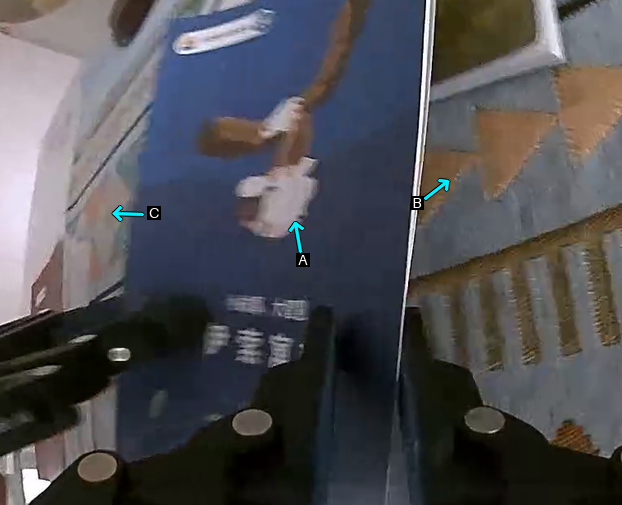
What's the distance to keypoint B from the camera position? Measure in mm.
141 millimeters.
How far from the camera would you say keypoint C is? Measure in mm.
391 millimeters.
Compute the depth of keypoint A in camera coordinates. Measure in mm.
161 millimeters.
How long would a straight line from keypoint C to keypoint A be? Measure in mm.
279 millimeters.
